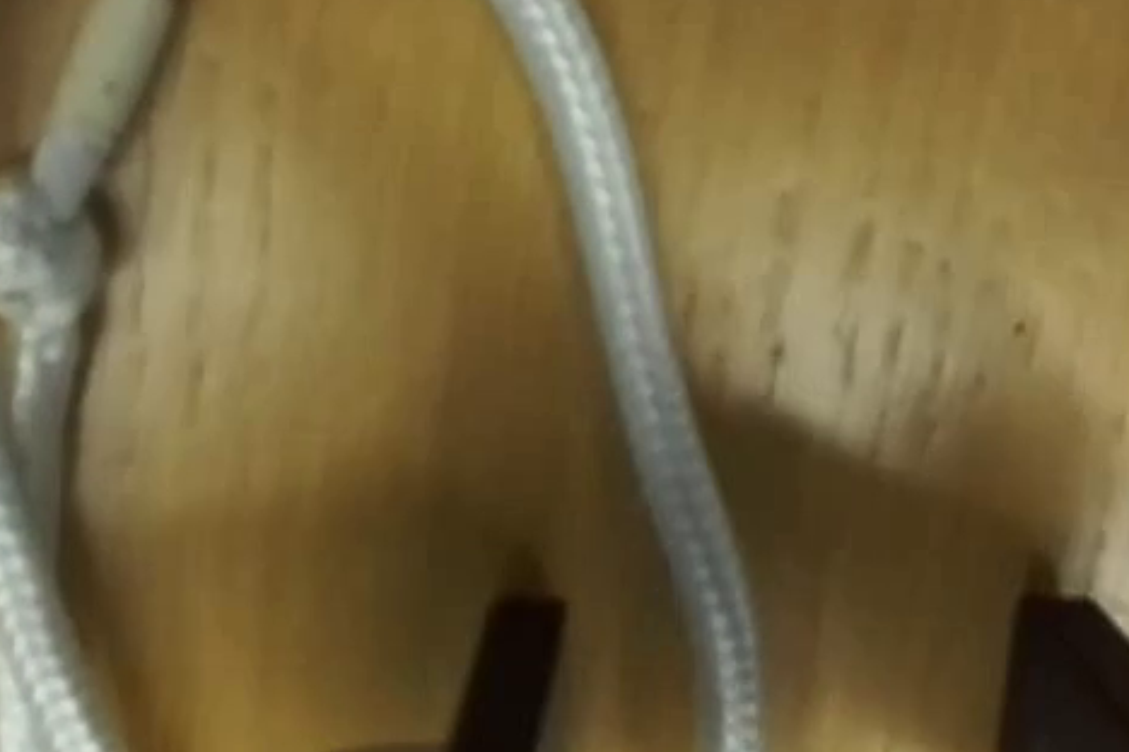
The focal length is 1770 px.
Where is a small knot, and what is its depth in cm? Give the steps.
Location: (32, 244)
Opposite edges: (41, 198), (41, 331)
Size in the image = 331 − 198 = 133 px
Actual size ≈ 1.1 cm
Depth = focal length × actual size / size in the image = 1770 × 1.1 / 133 = 14.6 cm
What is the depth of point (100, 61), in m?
0.145
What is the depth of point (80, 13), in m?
0.149
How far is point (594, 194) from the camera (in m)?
0.153
